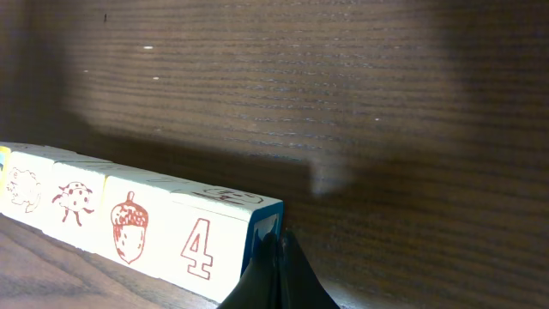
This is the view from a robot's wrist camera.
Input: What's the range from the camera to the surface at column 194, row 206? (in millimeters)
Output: about 88 millimeters
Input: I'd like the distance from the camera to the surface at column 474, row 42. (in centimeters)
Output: about 10 centimeters
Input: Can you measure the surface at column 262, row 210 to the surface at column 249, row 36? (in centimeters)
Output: about 8 centimeters
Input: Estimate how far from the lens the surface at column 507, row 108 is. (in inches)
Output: about 4 inches
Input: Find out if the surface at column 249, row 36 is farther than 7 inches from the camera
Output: no
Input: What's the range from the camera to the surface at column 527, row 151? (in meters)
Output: about 0.09 meters
